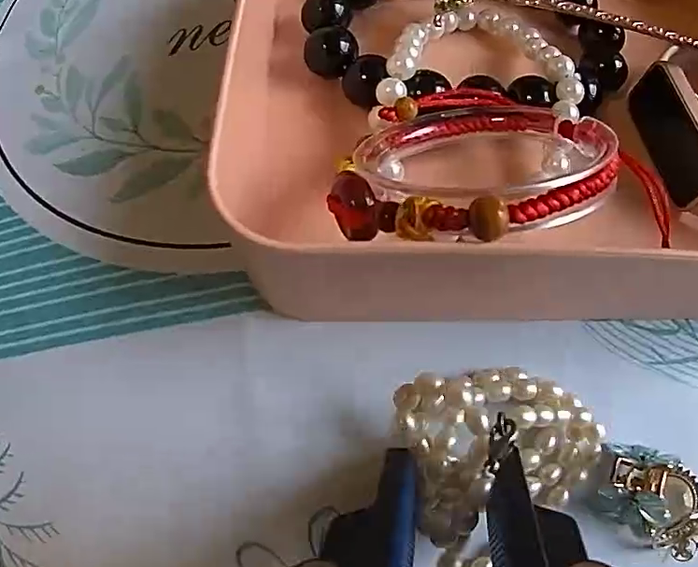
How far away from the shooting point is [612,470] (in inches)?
4.66

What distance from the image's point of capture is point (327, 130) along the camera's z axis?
15.2cm

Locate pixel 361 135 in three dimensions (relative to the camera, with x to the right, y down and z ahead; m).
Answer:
(0.003, -0.040, 0.152)

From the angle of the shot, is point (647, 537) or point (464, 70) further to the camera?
point (464, 70)

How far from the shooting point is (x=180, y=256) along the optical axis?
0.473 ft

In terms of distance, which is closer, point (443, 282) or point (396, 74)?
point (443, 282)

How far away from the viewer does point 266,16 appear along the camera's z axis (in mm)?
133

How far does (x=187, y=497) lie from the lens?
0.125m

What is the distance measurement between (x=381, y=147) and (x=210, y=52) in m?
0.073

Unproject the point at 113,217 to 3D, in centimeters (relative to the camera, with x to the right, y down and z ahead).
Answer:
(-6.5, -1.9, 14.8)

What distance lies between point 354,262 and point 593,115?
0.104m

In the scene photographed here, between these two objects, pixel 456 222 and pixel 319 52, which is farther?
pixel 319 52

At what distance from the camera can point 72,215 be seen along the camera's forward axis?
5.82 inches

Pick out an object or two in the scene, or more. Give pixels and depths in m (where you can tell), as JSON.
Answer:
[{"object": "white pearl necklace", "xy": [506, 402]}, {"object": "pink box", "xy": [539, 289], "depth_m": 0.115}]

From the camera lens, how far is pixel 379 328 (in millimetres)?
139

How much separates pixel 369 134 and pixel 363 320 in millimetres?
45

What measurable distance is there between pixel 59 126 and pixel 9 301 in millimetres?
55

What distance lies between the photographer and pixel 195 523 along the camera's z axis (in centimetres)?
12.3
